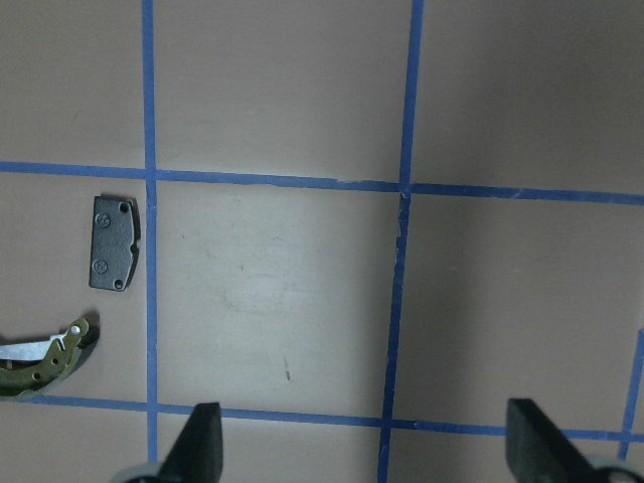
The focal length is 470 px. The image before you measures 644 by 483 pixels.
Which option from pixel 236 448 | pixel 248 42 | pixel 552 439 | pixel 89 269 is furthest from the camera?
pixel 236 448

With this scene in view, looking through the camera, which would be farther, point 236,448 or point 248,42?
point 236,448

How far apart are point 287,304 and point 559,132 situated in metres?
0.298

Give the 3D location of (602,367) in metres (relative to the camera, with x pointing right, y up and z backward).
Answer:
(0.273, -0.122, -0.457)

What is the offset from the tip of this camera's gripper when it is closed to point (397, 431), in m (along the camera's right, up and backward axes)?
(0.062, -0.134, -0.315)

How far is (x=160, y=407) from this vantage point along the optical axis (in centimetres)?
47.9

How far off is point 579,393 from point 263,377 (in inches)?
12.40

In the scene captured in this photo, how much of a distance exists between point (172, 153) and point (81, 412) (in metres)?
0.286

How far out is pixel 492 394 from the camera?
465 mm

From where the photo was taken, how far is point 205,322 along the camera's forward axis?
0.463 metres

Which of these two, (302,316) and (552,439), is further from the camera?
(302,316)

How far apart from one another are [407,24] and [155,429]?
0.464 meters

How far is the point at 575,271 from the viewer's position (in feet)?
1.451

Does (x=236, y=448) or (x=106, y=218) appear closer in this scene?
(x=106, y=218)

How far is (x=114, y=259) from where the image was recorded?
444 millimetres

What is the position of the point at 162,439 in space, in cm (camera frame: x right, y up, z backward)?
(-16.9, -20.4, -48.5)

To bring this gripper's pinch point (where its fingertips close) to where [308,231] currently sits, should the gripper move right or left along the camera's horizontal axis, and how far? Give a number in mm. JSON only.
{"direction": "left", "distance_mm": 28}

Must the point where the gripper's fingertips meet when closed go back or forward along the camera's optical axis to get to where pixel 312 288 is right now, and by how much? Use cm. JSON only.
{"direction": "forward", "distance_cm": 29.3}

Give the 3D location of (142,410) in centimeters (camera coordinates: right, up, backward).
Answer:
(-18.8, -17.2, -48.1)

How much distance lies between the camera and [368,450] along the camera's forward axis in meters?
0.480

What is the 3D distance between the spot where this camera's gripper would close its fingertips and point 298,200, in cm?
29.8

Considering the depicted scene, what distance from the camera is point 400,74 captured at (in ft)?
1.371

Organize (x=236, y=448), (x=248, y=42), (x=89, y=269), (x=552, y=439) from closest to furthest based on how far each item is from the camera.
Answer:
(x=552, y=439) < (x=248, y=42) < (x=89, y=269) < (x=236, y=448)

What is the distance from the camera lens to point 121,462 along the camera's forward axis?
1.612 feet

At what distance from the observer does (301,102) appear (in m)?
0.425

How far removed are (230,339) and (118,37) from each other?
0.300 metres

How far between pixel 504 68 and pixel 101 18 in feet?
1.193
